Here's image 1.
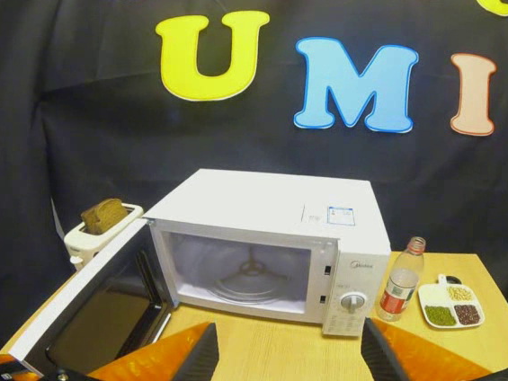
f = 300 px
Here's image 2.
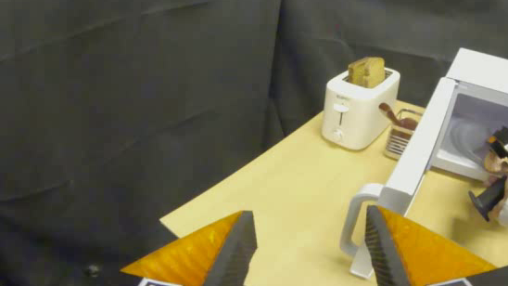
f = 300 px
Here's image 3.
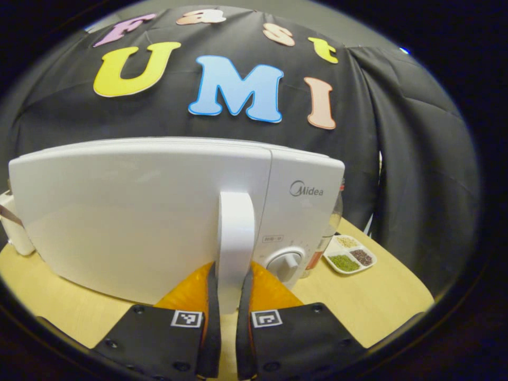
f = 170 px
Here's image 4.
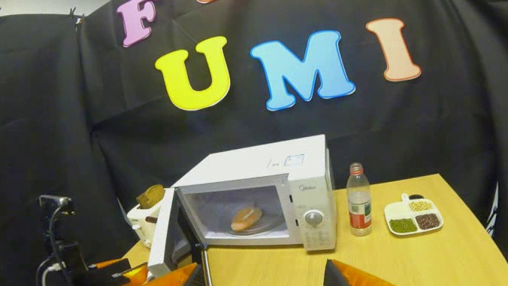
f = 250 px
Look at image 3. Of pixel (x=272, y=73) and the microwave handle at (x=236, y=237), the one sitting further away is pixel (x=272, y=73).
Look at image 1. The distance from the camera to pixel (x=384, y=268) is 15 inches.
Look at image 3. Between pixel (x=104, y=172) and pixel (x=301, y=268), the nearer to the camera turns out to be pixel (x=104, y=172).
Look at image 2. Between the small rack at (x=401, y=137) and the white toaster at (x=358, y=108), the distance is 5 inches.
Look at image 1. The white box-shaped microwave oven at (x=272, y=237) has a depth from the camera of 17 inches.
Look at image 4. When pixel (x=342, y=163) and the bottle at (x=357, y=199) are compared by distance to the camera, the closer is the bottle at (x=357, y=199).
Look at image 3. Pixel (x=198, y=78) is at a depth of 19 inches.
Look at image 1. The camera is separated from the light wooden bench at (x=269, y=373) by 15 inches.
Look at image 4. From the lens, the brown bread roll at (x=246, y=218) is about 27 inches away.
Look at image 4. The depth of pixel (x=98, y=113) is 39 inches.
